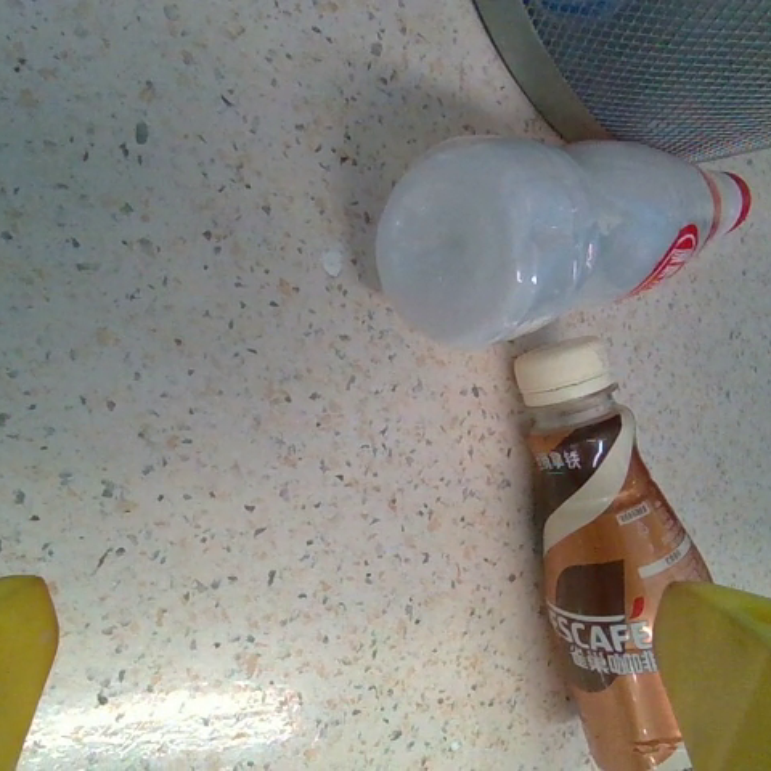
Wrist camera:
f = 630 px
Facing the same way as the lens, would the cream cap located at (566, 370) be off to your right or left?
Right.

Viewing the camera frame correctly, on which side of the gripper is the cream cap located at (566, 370), right or left?
Right.

